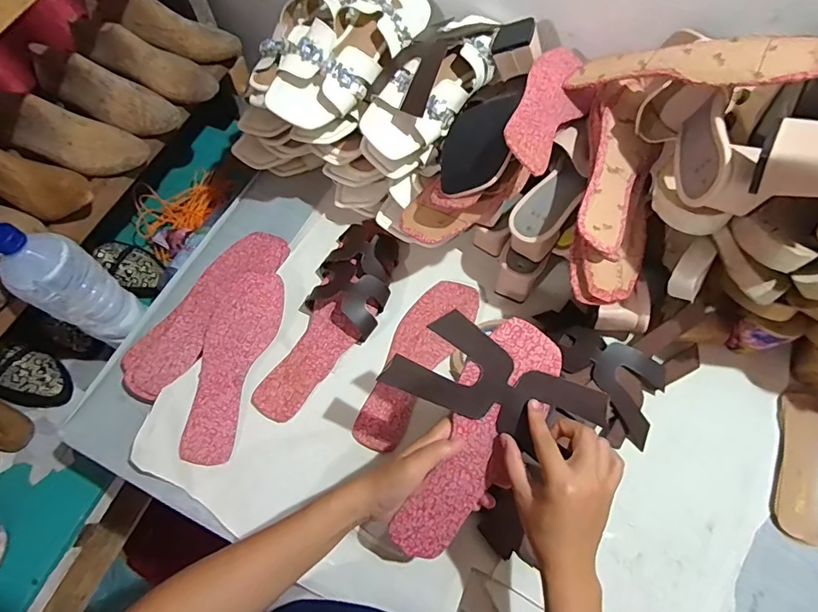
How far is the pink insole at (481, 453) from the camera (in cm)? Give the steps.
Endpoints: (533, 324), (423, 557)
True size ≈ 23.9 cm
Size in the image = √((533 − 423)² + (557 − 324)²) = 258 px
Focal length ≈ 480 px
Depth = focal length × true size / size in the image = 480 × 23.9 / 258 = 44.5 cm
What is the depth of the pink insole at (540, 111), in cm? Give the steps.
Endpoints: (580, 57), (513, 154)
True size ≈ 12.9 cm
Size in the image = √((580 − 513)² + (154 − 57)²) = 118 px
Depth = focal length × true size / size in the image = 480 × 12.9 / 118 = 52.5 cm
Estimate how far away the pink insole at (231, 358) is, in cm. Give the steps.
Endpoints: (265, 274), (192, 464)
True size ≈ 25.1 cm
Size in the image = √((265 − 192)² + (464 − 274)²) = 204 px
Depth = focal length × true size / size in the image = 480 × 25.1 / 204 = 59.1 cm
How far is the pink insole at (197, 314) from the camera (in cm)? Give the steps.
Endpoints: (279, 237), (128, 393)
True size ≈ 28.3 cm
Size in the image = √((279 − 128)² + (393 − 237)²) = 217 px
Depth = focal length × true size / size in the image = 480 × 28.3 / 217 = 62.6 cm
